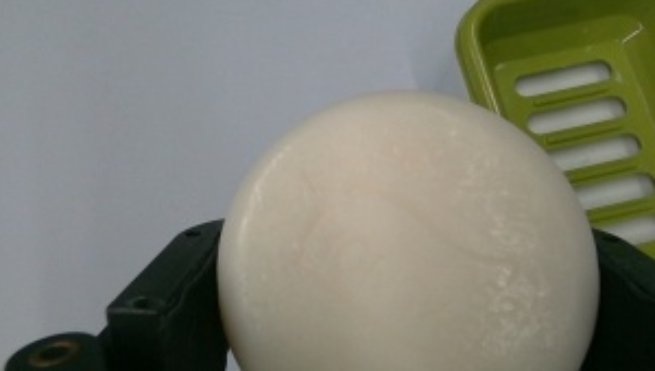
At what distance from the camera does the surface at (461, 313) appear? Give it in cm. Round it. 7
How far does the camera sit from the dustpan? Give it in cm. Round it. dustpan not found
Where along the depth axis is the green soap dish, counting from the camera? Give it in cm. Round it. 19
Depth estimate for the surface at (212, 66), please. Give it in cm. Round it. 23
